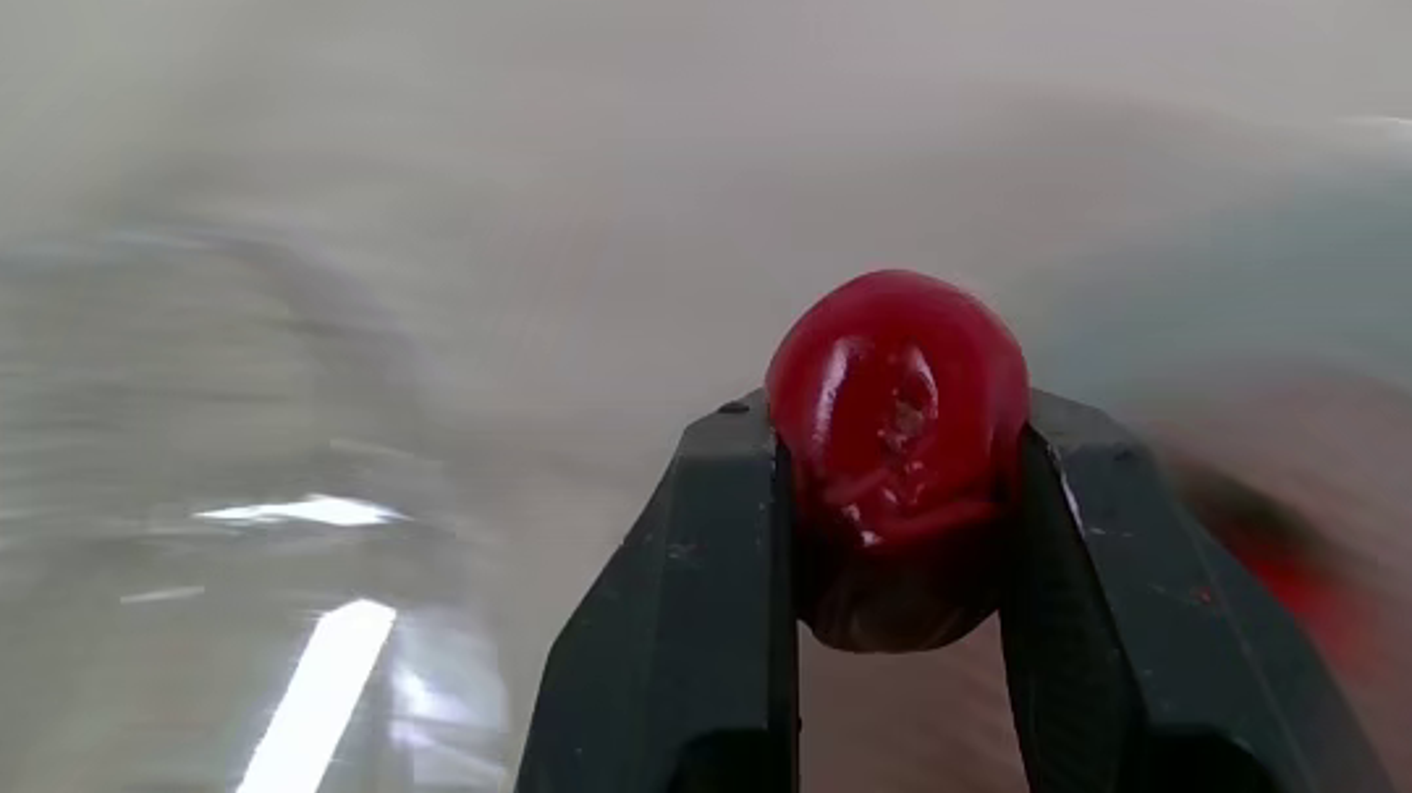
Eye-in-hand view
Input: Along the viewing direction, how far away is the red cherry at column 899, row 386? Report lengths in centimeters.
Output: approximately 8.0 cm
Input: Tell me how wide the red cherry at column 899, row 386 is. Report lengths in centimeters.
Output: approximately 1.7 cm
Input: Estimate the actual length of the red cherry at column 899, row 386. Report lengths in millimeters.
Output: approximately 30 mm
